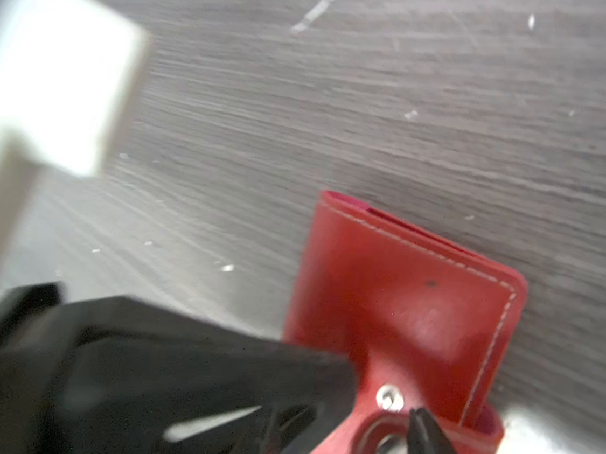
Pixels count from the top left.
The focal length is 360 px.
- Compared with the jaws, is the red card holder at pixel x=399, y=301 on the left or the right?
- Right
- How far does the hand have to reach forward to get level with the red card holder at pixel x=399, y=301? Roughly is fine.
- ~3cm
